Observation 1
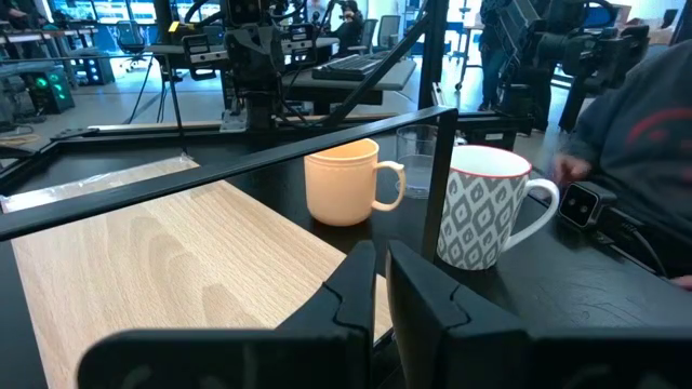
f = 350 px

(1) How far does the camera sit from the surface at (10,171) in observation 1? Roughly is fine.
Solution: 52 centimetres
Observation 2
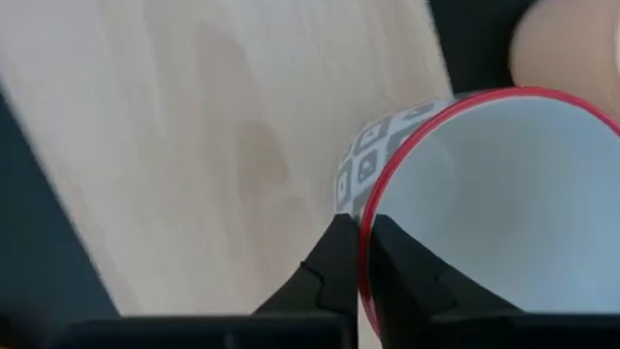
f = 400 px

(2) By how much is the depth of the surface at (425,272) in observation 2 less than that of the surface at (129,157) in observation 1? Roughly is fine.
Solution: 55 centimetres
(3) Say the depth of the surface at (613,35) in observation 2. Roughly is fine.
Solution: 17 centimetres
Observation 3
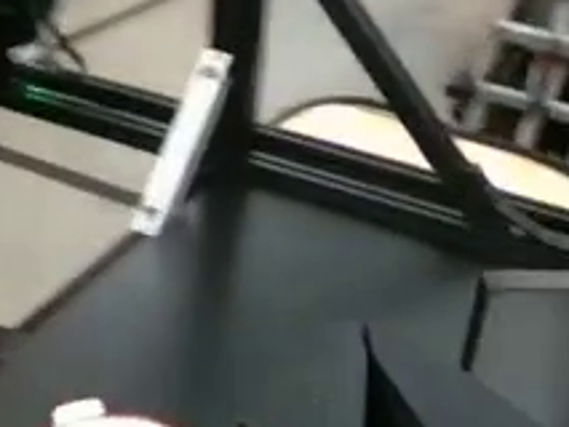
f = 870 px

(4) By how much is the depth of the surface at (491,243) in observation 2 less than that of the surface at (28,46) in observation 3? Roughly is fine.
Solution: 64 centimetres
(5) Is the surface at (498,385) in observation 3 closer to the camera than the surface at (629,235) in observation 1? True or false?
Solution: false
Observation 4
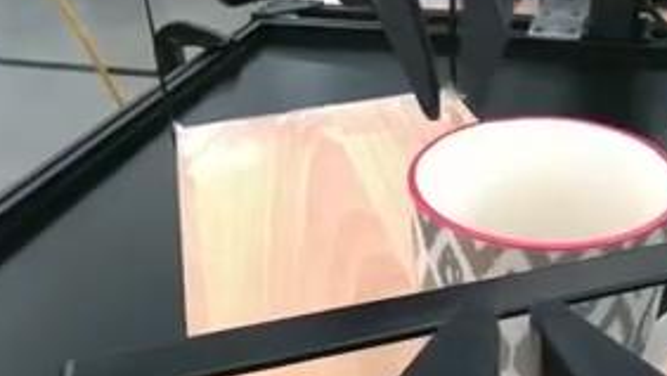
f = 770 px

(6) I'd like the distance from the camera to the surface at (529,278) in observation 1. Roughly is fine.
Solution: 33 centimetres
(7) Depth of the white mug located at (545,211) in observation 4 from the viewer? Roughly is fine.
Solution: 23 centimetres
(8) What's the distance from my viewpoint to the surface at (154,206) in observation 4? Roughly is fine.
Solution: 55 centimetres
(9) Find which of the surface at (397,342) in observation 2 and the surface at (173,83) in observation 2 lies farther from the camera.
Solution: the surface at (173,83) in observation 2
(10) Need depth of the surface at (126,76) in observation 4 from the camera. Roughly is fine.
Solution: 328 centimetres
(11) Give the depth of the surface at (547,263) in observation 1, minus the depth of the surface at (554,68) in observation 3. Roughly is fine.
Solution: -174 centimetres
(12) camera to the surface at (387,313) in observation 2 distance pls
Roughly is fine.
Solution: 8 centimetres
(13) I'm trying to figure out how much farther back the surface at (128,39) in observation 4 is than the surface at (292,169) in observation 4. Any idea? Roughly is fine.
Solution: 318 centimetres
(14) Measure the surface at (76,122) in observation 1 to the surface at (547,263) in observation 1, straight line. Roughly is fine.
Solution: 471 centimetres
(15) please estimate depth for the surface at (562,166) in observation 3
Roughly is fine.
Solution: 75 centimetres
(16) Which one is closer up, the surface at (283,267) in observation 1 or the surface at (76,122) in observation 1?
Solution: the surface at (283,267) in observation 1
